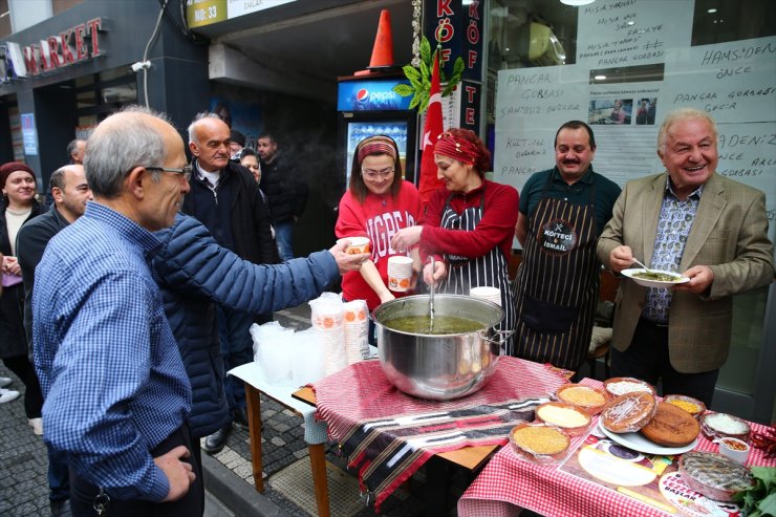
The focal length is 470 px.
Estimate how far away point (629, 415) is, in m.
1.661
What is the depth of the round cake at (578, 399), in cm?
189.6
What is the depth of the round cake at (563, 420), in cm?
174.0
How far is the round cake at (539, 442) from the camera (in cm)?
157.0
